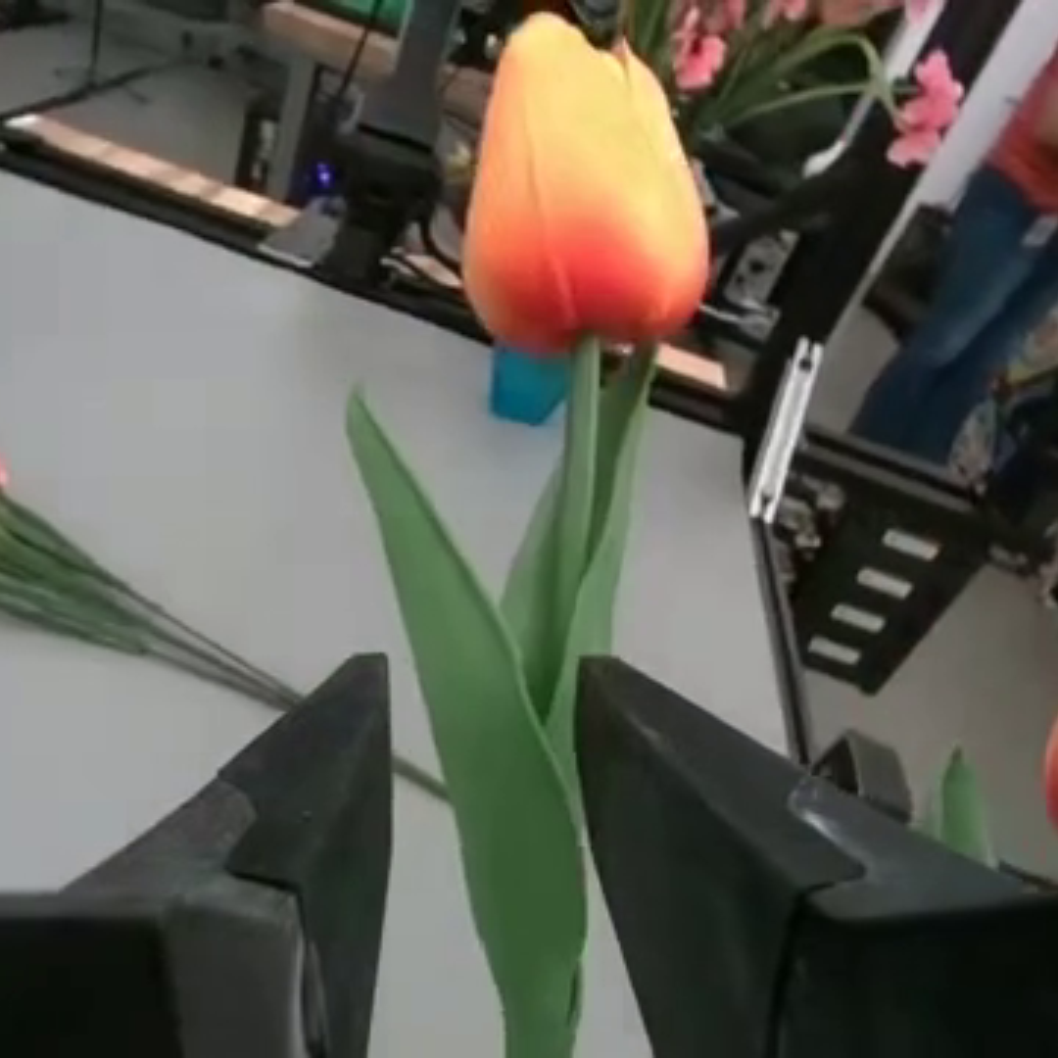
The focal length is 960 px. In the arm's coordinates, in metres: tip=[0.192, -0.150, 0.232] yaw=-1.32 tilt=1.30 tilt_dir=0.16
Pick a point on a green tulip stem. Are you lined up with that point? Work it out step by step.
Green tulip stem: at (580, 559)
Where the gripper would land if lowered straight down: (458, 754)
Gap right in the image: about 0.011 m
Gap up in the image: about 0.020 m
Image right, in the arm's axes = (cos(yaw), sin(yaw)) = (cos(-1.32), sin(-1.32)) = (0.248, -0.969)
Image up, in the arm's axes = (-sin(yaw), cos(yaw)) = (0.969, 0.248)
Move = gap right * image right + gap up * image up = 0.011 * (0.248, -0.969) + 0.020 * (0.969, 0.248) = (0.022, -0.006) m
New position = tip + move = (0.192, -0.150) + (0.022, -0.006) = (0.214, -0.156) m
Length of the move = sqrt(0.022^2 + (-0.006)^2) = 0.023 m
Lined up (within 0.02 m)? 0.023 >= 0.02, so no
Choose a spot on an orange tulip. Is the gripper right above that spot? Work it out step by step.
Orange tulip: at (583, 180)
Where the gripper would land if lowered straight down: (458, 754)
Gap right in the image: about -0.002 m
Gap up in the image: about 0.046 m
Image right, in the arm's axes = (cos(yaw), sin(yaw)) = (cos(-1.32), sin(-1.32)) = (0.248, -0.969)
Image up, in the arm's axes = (-sin(yaw), cos(yaw)) = (0.969, 0.248)
Move = gap right * image right + gap up * image up = -0.002 * (0.248, -0.969) + 0.046 * (0.969, 0.248) = (0.044, 0.013) m
New position = tip + move = (0.192, -0.150) + (0.044, 0.013) = (0.236, -0.137) m
Length of the move = sqrt(0.044^2 + 0.013^2) = 0.046 m
Lined up (within 0.02 m)? 0.046 >= 0.02, so no
